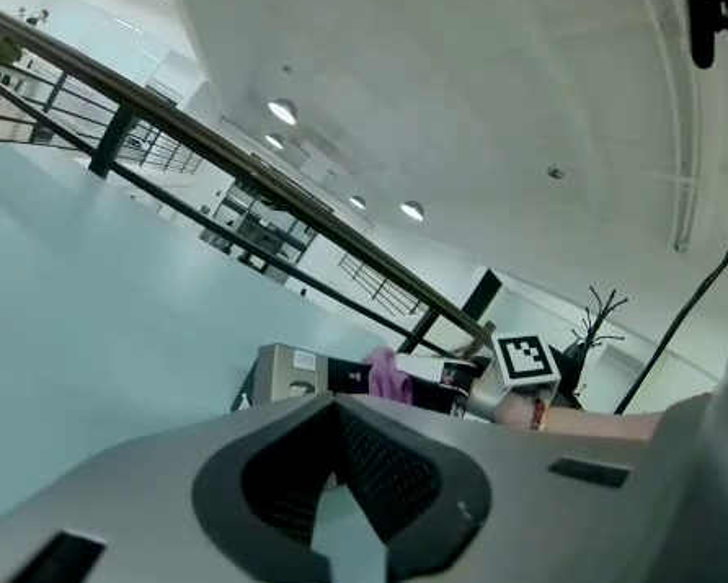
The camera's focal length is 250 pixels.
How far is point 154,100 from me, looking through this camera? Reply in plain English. About 1.3 feet from the camera.
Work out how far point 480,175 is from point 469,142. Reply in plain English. Roughly 1.7 feet.
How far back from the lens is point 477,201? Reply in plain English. About 11.0 feet.
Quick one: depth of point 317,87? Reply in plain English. Somewhere near 9.0 feet.
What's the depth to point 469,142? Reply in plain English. 8.3 feet from the camera.
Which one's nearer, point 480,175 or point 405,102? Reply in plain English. Closer: point 405,102
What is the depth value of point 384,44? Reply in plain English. Close to 5.9 feet.
